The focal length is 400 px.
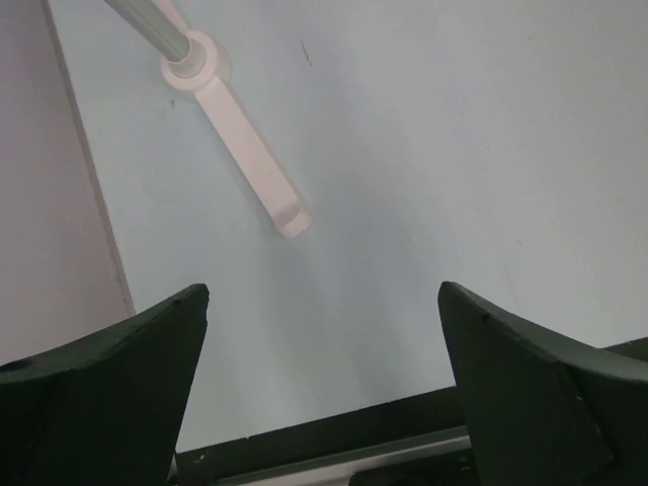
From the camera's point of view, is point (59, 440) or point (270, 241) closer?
point (59, 440)

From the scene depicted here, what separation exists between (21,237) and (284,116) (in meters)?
0.258

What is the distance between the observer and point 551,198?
30.8 centimetres

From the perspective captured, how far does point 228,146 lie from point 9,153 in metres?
0.208

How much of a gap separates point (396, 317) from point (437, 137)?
0.506 feet

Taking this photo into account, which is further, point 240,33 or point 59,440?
point 240,33

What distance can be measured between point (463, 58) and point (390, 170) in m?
0.108

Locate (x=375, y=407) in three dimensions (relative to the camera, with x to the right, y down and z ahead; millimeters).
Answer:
(41, 139, 341)

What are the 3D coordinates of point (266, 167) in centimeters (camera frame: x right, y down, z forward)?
(-5.2, -6.8, 34.2)

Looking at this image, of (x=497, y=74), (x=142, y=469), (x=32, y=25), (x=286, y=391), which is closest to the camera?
(x=142, y=469)

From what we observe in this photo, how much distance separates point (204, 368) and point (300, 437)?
11.0 centimetres

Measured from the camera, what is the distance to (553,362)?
0.076 m

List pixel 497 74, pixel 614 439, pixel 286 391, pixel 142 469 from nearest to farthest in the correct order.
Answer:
1. pixel 614 439
2. pixel 142 469
3. pixel 497 74
4. pixel 286 391

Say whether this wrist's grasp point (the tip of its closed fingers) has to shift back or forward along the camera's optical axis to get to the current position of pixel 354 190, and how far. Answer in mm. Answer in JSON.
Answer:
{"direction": "forward", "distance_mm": 193}

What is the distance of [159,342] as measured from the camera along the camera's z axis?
0.350 feet

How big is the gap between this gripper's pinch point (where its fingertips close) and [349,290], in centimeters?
19.6

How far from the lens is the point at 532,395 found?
3.26 inches

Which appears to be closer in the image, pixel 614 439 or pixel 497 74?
pixel 614 439

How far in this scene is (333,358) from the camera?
1.135 feet

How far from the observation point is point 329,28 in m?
0.347

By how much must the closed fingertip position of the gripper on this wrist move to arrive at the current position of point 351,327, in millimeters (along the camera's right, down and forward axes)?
(23, 53, 193)

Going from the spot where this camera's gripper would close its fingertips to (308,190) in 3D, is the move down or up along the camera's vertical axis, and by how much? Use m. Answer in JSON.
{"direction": "up", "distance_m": 0.067}

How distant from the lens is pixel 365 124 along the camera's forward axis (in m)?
0.340

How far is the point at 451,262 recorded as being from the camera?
32.4 centimetres

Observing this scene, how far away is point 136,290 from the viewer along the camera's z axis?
39.1 centimetres

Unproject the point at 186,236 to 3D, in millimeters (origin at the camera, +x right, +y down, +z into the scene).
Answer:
(-135, -9, 379)
